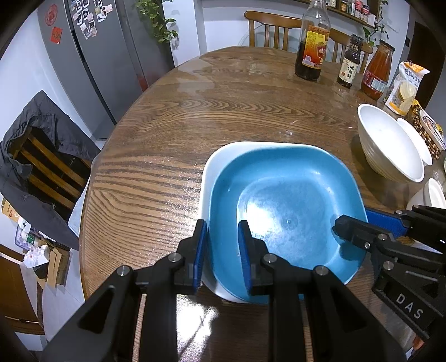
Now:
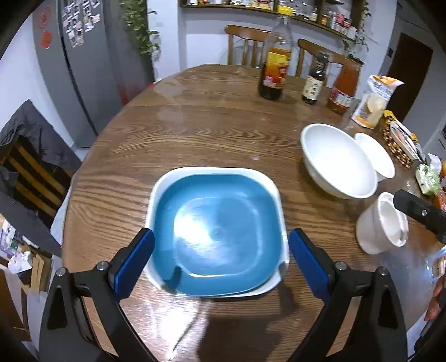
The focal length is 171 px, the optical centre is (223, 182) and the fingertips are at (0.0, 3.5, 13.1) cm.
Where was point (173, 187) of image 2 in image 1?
[232, 165]
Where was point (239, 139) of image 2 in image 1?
[287, 116]
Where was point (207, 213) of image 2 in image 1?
[275, 196]
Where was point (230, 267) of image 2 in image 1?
[309, 261]
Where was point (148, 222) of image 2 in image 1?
[201, 208]
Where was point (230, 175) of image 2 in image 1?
[297, 150]
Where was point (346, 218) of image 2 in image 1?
[396, 204]
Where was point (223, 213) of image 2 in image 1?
[294, 196]
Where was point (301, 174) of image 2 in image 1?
[354, 155]
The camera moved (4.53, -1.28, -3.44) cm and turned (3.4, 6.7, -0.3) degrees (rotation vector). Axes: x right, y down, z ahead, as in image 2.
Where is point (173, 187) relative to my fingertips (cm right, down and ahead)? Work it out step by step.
Same point in image 1: (232, 165)
Lens distortion: small
Without the rotation = (232, 165) rotated by (-3.4, -6.7, 0.3) degrees = (212, 175)
Disparity in x = 212 − 173 = 39 px
Pixels from centre = 212 − 223 = -11 px
Depth = (focal length × move right − pixels from centre × move ahead) ÷ disparity = (171 × 4.53 − (-11) × (-3.44)) ÷ 39 = (774.63 − 37.84) ÷ 39 = 736.79 ÷ 39 = 18.9 cm
Right of the camera ≈ -5.7 cm
Down from the camera ≈ 0.6 cm
Offset = (right, down, depth) − fingertips = (-5.7, 0.6, 18.9) − (0.0, 3.5, 13.1) = (-5.7, -2.9, 5.8) cm
Between the fingers? no
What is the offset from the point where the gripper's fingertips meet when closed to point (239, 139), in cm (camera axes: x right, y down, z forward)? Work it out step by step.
Same point in image 1: (287, 116)
Lens distortion: too large to triangulate
Depth by eye ≈ 28.6 cm
Right of the camera ≈ 2.8 cm
Down from the camera ≈ -7.4 cm
Offset = (right, down, depth) − fingertips = (2.8, -7.4, 28.6) − (0.0, 3.5, 13.1) = (2.8, -10.9, 15.5) cm
Between the fingers? no
